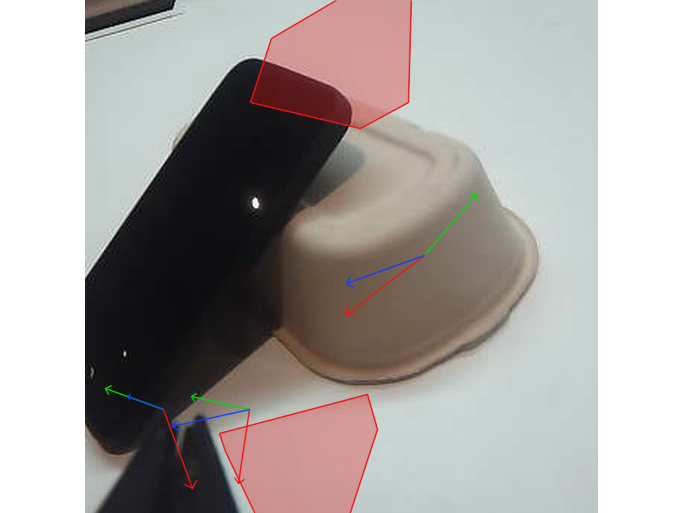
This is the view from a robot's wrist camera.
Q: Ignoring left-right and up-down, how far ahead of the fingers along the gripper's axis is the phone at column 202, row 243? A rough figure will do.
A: About 6 inches
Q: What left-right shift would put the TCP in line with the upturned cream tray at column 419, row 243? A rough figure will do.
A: 3 inches right
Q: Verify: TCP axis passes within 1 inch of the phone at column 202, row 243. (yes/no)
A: No
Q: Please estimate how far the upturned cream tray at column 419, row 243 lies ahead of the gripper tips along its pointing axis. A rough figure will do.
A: About 5 inches
